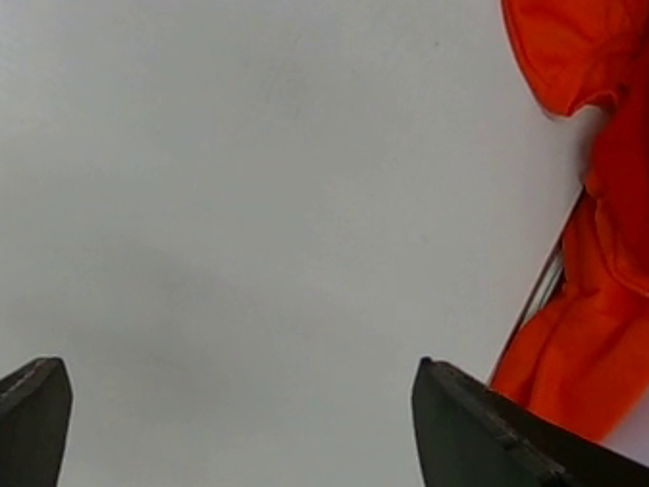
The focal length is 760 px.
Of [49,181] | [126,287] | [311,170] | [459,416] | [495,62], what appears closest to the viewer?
[459,416]

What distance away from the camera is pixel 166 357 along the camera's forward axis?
14.29 inches

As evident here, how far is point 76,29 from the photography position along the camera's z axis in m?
0.32

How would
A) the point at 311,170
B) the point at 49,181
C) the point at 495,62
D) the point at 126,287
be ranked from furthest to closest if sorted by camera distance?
the point at 495,62 → the point at 311,170 → the point at 126,287 → the point at 49,181

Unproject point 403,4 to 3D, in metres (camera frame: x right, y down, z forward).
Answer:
(0.038, -0.119, 0.389)

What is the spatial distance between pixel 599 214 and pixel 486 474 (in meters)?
0.37

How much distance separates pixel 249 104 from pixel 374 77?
69 millimetres

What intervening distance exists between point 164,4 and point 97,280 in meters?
0.13

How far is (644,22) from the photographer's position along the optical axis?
1.467 ft

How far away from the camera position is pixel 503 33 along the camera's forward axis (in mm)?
421

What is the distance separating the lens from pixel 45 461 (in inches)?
5.02

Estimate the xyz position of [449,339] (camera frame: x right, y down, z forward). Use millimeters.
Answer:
(70, 55, 442)

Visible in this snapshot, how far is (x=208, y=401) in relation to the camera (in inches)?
14.87

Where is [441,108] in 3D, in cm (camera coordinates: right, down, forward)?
(6.1, -7.1, 41.1)

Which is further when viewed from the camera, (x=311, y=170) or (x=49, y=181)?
(x=311, y=170)

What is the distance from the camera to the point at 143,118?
0.34 m

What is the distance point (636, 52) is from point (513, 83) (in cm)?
7.6

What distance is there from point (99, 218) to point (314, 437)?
170 millimetres

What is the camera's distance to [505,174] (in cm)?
43.8

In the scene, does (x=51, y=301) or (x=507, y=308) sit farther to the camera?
(x=507, y=308)

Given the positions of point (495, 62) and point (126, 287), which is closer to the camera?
point (126, 287)

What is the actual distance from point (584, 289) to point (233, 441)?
223mm

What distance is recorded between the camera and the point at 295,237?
0.38 m
